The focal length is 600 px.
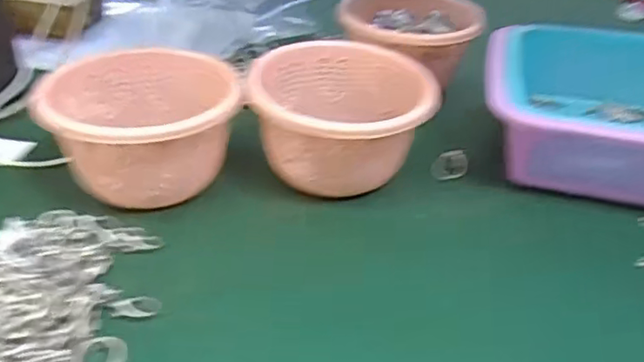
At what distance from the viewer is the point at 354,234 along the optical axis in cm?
46.6

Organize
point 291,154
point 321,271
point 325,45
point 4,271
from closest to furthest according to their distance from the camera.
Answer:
point 4,271 < point 321,271 < point 291,154 < point 325,45

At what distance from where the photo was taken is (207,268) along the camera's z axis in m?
0.426

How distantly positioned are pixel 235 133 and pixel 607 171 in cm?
32.5

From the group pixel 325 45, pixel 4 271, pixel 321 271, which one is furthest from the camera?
pixel 325 45

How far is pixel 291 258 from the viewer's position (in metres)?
0.443

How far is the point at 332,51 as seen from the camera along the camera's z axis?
0.553 metres

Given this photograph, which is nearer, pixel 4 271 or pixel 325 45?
pixel 4 271

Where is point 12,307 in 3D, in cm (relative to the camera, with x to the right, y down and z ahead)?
(-18.4, 7.5, 35.9)

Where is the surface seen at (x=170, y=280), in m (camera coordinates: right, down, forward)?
(-0.104, 0.068, 0.411)

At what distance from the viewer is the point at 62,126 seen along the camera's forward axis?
17.07 inches

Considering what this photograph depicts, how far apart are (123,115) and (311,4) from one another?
331 mm

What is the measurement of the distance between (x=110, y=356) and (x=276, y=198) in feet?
0.611

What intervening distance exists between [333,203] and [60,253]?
0.208m

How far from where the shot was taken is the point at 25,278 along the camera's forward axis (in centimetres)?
38.4

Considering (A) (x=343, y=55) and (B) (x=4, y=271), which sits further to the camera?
(A) (x=343, y=55)

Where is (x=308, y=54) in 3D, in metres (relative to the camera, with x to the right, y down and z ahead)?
(-0.012, -0.116, 0.551)

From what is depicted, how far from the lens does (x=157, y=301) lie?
39.5 centimetres

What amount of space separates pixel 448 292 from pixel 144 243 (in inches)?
9.09

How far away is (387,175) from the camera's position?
20.08 inches

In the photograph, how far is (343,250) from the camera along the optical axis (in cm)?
45.5

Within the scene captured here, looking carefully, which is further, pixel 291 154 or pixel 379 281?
pixel 291 154

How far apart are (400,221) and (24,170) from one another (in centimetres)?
32.8
